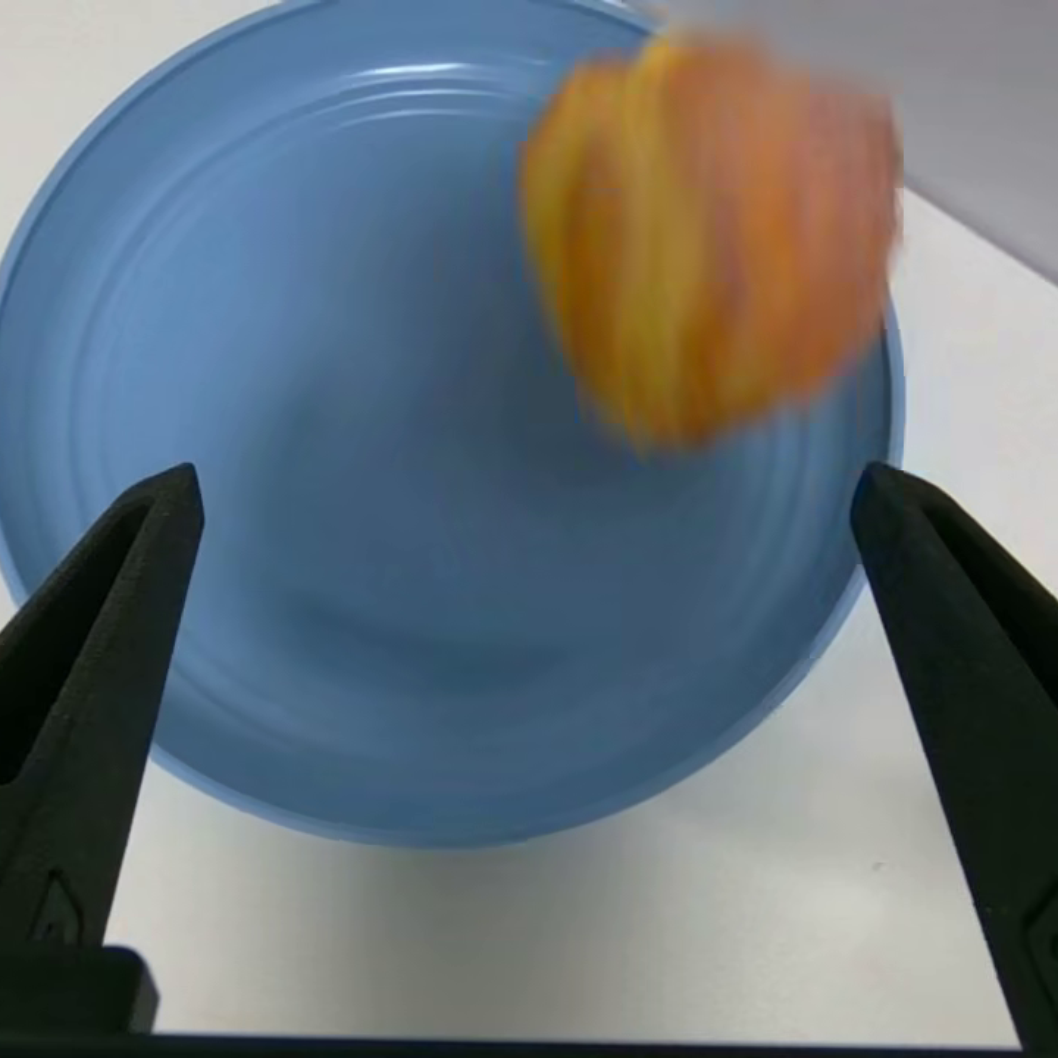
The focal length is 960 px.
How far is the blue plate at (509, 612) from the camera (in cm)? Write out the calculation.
Physical size ≈ 21.3 cm
Edges: (145, 77), (696, 768)
Apparent size = √((696 − 145)² + (768 − 77)²) = 884 px
Depth = focal length × physical size / apparent size = 960 × 21.3 / 884 = 23.1 cm
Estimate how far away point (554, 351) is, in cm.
24.2
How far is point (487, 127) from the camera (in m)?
0.252
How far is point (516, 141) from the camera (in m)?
0.249
